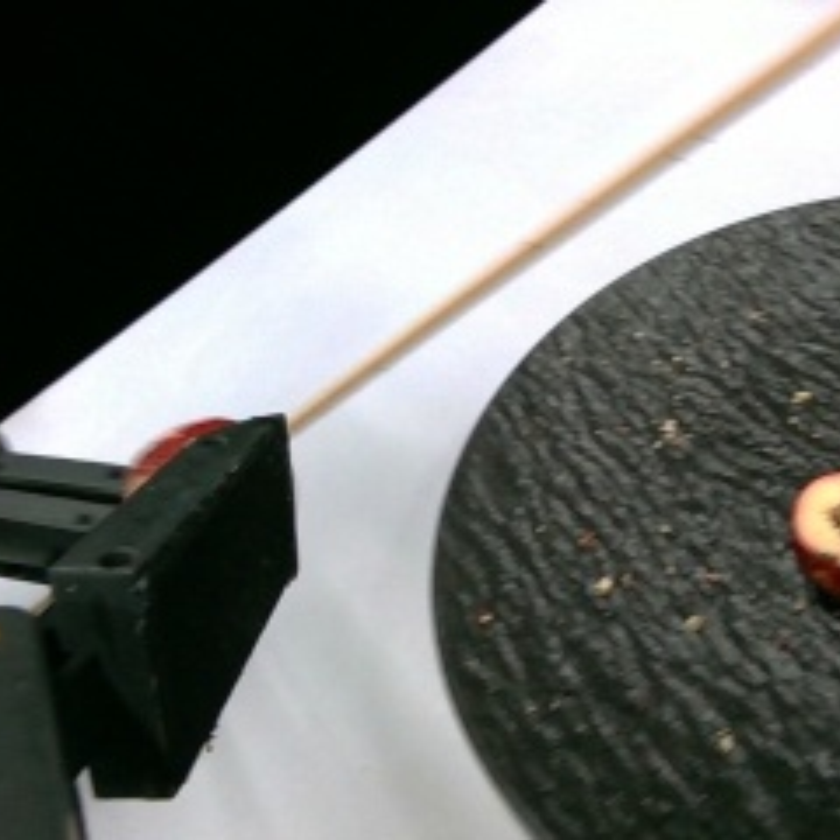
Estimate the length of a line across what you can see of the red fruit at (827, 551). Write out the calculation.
True span ≈ 2.6 cm
Edge pixels: (824, 478), (830, 597)
Span in pixels = √((830 - 824)² + (597 - 478)²) = 119 px
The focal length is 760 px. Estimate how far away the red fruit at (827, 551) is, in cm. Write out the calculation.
Distance = focal length · true span / span in pixels = 760 · 2.6 / 119 = 16.6 cm
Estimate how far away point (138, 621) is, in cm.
6.3
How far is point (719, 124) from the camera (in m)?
0.34
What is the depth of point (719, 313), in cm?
23.9
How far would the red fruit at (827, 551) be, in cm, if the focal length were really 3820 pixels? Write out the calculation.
Distance = focal length · true span / span in pixels = 3820 · 2.6 / 119 = 83.5 cm
